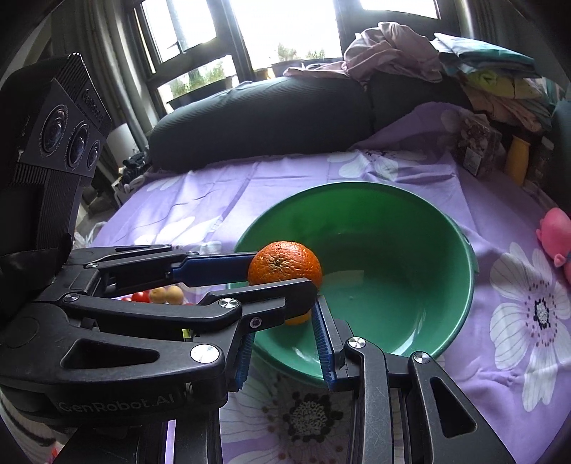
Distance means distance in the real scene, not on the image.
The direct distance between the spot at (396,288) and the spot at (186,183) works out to 51.1 cm.
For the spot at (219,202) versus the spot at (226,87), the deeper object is the spot at (226,87).
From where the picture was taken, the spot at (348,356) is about 7.1 cm away.
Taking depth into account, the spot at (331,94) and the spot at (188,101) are 114.6 cm apart.
